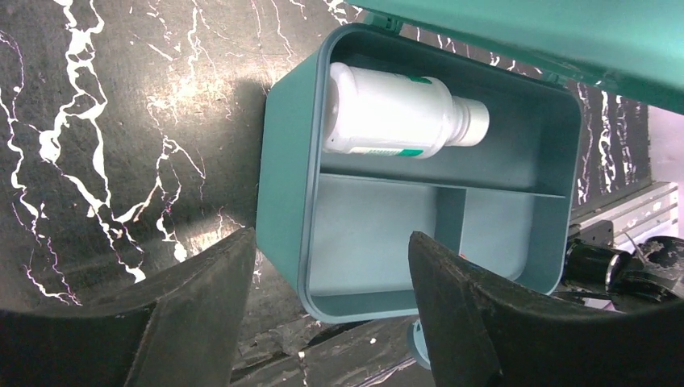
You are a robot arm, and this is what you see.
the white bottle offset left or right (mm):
31 right
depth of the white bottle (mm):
169
